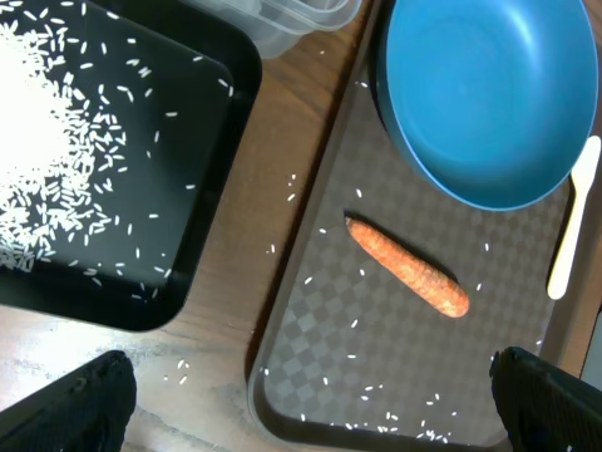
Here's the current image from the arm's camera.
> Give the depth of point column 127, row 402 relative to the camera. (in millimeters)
94mm.
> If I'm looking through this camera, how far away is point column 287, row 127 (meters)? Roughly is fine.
0.30m.
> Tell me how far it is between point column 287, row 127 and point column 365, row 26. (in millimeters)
99mm.
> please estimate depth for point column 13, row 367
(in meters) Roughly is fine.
0.25m.
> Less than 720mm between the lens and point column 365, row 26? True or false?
True.
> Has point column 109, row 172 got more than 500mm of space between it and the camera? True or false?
False.
